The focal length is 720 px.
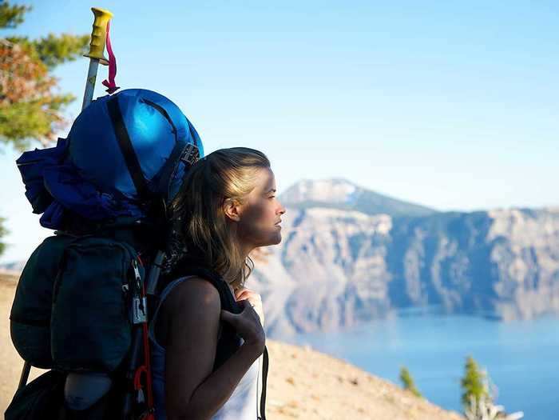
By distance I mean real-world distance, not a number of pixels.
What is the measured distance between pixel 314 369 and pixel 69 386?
9.43 meters

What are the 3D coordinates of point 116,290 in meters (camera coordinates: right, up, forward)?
(-0.43, -0.21, 1.88)

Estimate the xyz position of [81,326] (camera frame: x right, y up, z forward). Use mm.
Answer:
(-510, -300, 1855)

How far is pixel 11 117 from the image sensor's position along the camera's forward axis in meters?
15.2

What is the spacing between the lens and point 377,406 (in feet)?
32.3

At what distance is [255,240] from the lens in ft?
7.50

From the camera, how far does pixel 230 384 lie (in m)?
1.95

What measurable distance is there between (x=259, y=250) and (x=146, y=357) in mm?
15851

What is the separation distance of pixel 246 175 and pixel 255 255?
15.6 meters

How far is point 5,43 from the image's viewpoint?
1493 cm

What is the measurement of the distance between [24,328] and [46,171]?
0.47 m

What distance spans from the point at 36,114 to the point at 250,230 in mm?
14295

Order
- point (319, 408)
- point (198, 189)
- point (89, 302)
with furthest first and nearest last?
point (319, 408), point (198, 189), point (89, 302)

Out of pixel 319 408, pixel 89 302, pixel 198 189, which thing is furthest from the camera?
pixel 319 408

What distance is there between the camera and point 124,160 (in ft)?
7.09

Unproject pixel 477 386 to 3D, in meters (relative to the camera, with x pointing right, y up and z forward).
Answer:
(14.12, -12.55, 51.56)

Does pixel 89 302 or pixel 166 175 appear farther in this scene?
pixel 166 175

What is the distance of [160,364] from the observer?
206cm

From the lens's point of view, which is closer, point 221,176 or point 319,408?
point 221,176

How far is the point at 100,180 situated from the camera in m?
2.16

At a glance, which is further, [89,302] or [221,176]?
[221,176]

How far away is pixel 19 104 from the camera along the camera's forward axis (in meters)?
15.7

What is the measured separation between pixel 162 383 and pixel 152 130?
76 centimetres
